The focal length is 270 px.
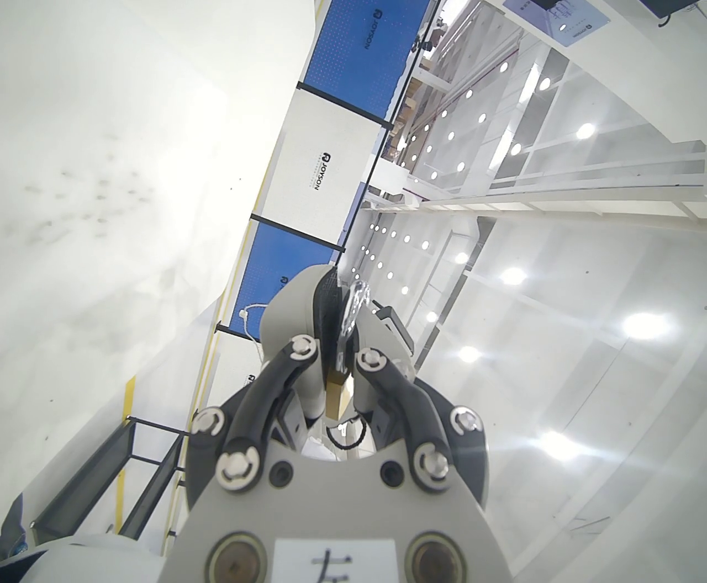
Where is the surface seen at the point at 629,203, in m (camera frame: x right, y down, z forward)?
(3.233, -0.998, 2.730)

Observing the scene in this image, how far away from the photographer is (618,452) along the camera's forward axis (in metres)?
2.678

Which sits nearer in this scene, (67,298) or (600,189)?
(67,298)

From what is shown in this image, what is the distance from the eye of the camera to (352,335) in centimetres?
11.4

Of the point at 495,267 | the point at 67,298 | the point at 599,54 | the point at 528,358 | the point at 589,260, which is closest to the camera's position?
the point at 67,298

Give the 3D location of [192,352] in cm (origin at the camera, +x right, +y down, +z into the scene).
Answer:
(-158.5, 63.8, 273.5)

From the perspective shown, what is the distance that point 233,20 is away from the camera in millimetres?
223

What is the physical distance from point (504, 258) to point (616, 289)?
160.9cm

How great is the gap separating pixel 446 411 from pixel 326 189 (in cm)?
302.1

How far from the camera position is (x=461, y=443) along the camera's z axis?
0.233ft

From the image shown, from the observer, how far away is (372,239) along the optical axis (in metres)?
7.271

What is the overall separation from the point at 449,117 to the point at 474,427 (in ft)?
24.259

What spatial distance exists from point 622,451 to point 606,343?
4.033 ft

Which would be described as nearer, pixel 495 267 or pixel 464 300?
pixel 495 267

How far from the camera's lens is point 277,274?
322.3cm

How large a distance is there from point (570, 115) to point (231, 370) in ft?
20.079

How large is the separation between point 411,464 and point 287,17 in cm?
49.0

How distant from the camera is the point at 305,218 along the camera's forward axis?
297.1 cm

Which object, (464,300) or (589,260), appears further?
(464,300)

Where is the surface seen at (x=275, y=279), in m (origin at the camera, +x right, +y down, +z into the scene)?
(-0.823, -0.157, 3.239)

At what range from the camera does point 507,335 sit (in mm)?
4070

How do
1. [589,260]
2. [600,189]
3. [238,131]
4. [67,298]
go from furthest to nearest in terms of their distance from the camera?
[589,260] > [600,189] > [238,131] > [67,298]

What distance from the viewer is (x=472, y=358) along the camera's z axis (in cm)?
450.4
